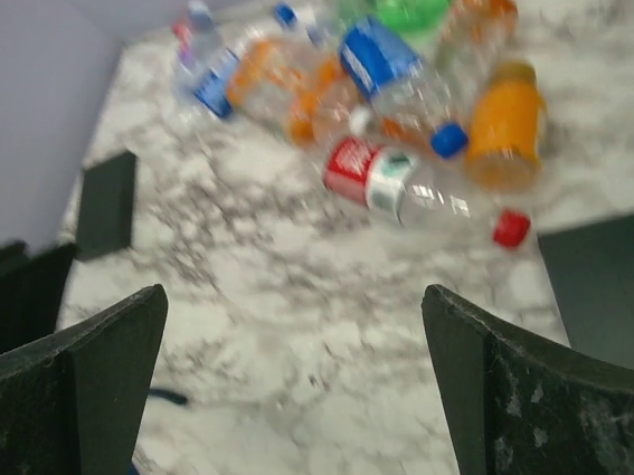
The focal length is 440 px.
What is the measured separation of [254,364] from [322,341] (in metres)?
0.085

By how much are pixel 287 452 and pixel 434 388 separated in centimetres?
15.8

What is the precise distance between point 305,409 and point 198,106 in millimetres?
408

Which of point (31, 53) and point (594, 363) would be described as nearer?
point (594, 363)

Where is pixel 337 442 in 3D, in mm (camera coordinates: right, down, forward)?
(19, 193, 410)

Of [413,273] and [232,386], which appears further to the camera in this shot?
[232,386]

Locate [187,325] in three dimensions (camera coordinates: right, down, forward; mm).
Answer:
(-159, 108, 534)

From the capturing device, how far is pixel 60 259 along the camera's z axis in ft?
0.948

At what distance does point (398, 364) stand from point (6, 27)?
0.777 metres

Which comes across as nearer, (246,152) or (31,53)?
(246,152)

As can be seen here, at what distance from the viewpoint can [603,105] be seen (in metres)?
0.401

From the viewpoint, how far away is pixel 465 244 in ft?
1.366

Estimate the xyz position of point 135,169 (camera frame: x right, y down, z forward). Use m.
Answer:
(-0.284, -0.107, 0.679)

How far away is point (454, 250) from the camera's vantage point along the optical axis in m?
0.419

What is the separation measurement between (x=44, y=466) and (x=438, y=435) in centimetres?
35.5

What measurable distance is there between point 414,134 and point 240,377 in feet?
1.030

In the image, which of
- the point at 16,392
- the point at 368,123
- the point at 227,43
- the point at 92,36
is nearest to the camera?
the point at 16,392

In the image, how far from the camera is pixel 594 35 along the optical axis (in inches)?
16.79

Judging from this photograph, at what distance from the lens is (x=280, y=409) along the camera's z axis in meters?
0.446

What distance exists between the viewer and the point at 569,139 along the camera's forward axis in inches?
15.95

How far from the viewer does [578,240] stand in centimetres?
35.1

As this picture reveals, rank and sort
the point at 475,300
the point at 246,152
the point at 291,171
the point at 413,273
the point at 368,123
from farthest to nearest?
the point at 246,152 > the point at 291,171 > the point at 368,123 > the point at 413,273 > the point at 475,300

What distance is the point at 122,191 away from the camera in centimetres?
64.2
